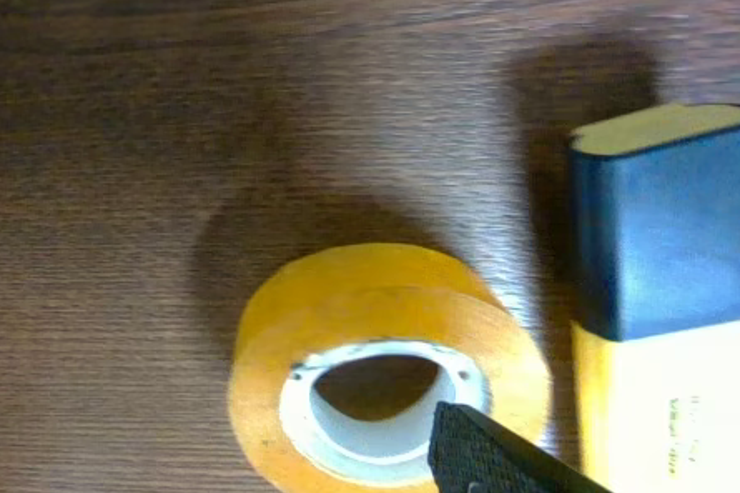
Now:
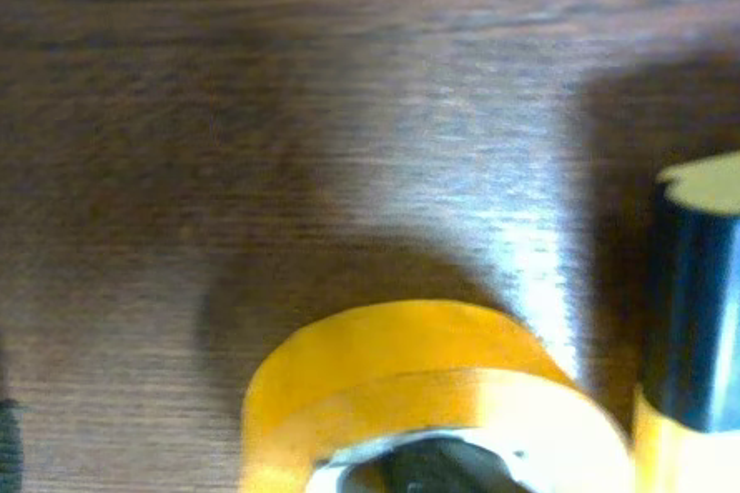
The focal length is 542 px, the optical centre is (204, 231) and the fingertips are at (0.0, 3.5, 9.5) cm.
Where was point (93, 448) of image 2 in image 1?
[124, 391]
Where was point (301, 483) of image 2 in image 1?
[279, 383]
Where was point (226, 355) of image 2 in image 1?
[231, 303]
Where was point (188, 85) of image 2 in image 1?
[193, 78]
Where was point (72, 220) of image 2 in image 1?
[103, 192]
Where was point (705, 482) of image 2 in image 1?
[626, 385]
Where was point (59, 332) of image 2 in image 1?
[92, 288]
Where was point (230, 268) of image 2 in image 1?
[231, 228]
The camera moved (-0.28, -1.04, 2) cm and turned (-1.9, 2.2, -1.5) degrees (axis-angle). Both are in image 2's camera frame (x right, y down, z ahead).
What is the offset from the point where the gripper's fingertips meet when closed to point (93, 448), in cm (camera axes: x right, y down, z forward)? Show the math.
In image 1: (124, 391)
Lens distortion: small
With the camera's turn undone = (124, 391) rotated by (1.9, -2.2, 1.5) degrees = (100, 370)
Parallax in y = 370 - 448 = -78 px
Pixels from centre = 370 - 231 = 139 px
Depth = (focal length × move down - pixels from centre × move ahead) / parallax = (542 × (-1.04) - 139 × 2) / (-78) = (-563.68 - 278) / (-78) = -841.68 / (-78) = 10.8 cm
Right of the camera = (x - centre x) × depth / focal length = (93 - 204) × 10.8 / 542 = -2.2 cm
Down from the camera = (y - centre y) × depth / focal length = (448 - 231) × 10.8 / 542 = 4.3 cm
Offset = (right, down, depth) - fingertips = (-2.2, 4.3, 10.8) - (0.0, 3.5, 9.5) = (-2.2, 0.8, 1.3) cm
Between the fingers? maybe
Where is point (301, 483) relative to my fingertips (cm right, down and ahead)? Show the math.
In image 1: (279, 383)
Lens distortion: small
With the camera's turn undone = (279, 383) rotated by (1.9, -2.2, 1.5) degrees = (254, 365)
Parallax in y = 365 - 483 = -118 px
Pixels from centre = 365 - 231 = 134 px
Depth = (focal length × move down - pixels from centre × move ahead) / parallax = (542 × (-1.04) - 134 × 2) / (-118) = (-563.68 - 268) / (-118) = -831.68 / (-118) = 7.0 cm
Right of the camera = (x - centre x) × depth / focal length = (301 - 204) × 7.0 / 542 = 1.3 cm
Down from the camera = (y - centre y) × depth / focal length = (483 - 231) × 7.0 / 542 = 3.3 cm
Offset = (right, down, depth) - fingertips = (1.3, 3.3, 7.0) - (0.0, 3.5, 9.5) = (1.3, -0.2, -2.5) cm
Between the fingers? maybe
